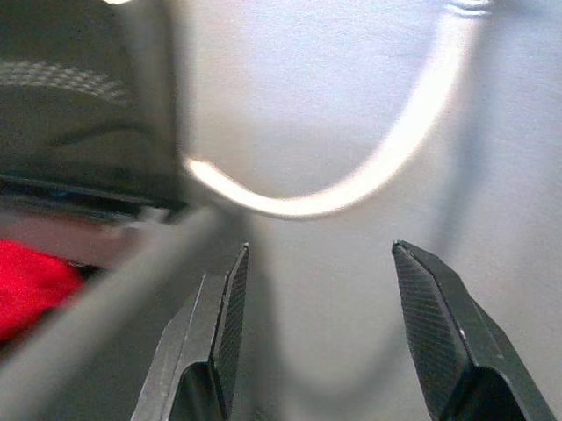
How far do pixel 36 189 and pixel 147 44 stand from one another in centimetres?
27.5

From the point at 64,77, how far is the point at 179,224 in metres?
0.234

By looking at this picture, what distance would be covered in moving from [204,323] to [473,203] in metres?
0.440

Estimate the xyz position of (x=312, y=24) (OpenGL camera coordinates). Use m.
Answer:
(0.036, 0.225, -0.433)

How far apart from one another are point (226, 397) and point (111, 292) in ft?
0.766

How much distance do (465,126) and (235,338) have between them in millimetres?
415

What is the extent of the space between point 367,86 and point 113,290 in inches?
13.96

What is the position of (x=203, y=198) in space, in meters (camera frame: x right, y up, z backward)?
(-0.093, 0.009, -0.414)

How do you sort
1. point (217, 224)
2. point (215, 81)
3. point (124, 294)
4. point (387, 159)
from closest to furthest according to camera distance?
point (124, 294) → point (387, 159) → point (217, 224) → point (215, 81)

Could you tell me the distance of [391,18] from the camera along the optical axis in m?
0.399

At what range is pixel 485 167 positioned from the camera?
418 millimetres

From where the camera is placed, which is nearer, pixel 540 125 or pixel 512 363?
pixel 512 363

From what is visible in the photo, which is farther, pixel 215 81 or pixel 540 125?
pixel 215 81

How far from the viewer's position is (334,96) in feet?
1.481

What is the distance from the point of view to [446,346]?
75 mm

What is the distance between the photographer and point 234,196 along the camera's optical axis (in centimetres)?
36.9

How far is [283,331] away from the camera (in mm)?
634

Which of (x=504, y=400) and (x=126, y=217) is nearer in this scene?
(x=504, y=400)

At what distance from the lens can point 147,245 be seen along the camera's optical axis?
1.101 ft

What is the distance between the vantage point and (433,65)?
0.394 m

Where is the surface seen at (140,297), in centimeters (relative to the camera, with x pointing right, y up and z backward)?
(-12.0, -7.7, -29.7)

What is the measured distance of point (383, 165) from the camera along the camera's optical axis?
0.357 metres

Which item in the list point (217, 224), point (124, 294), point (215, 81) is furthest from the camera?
point (215, 81)
